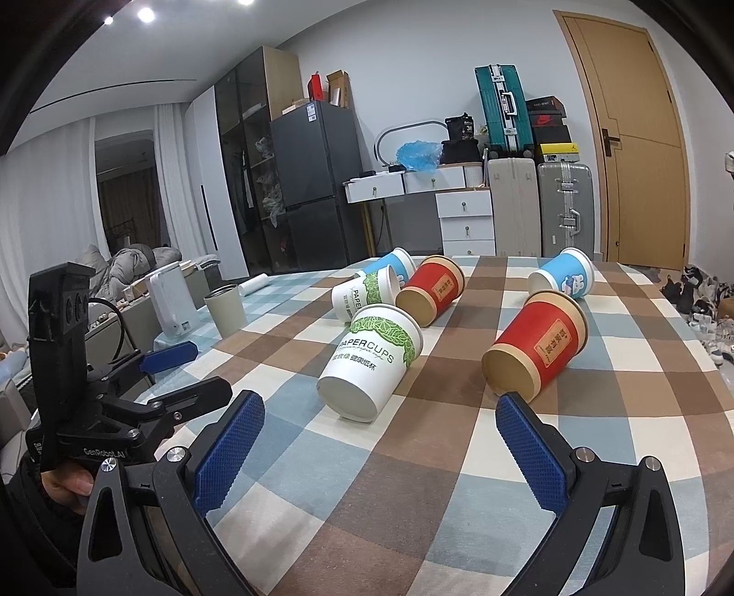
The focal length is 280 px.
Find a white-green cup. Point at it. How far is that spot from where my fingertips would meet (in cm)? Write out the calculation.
Where the fingertips would meet: at (381, 394), depth ≈ 12.9 cm
White-green cup: at (365, 369), depth ≈ 19.5 cm
Ahead = object depth - fingertip depth = 19.5 - 12.9 = 6.6 cm
Right of the fingertips ≈ -1.0 cm
Down from the fingertips ≈ 0.0 cm
Straight-line distance = √(ahead² + right² + down²) = √(6.6² + (-1.0)² + 0.0²) = 6.7 cm
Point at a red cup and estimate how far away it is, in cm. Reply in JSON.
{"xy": [549, 332], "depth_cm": 18.9}
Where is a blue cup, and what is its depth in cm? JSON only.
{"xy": [569, 274], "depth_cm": 30.6}
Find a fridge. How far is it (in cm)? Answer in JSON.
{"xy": [314, 139], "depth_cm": 185.7}
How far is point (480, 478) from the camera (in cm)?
15.0
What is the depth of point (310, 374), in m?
0.290
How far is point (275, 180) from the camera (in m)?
2.415
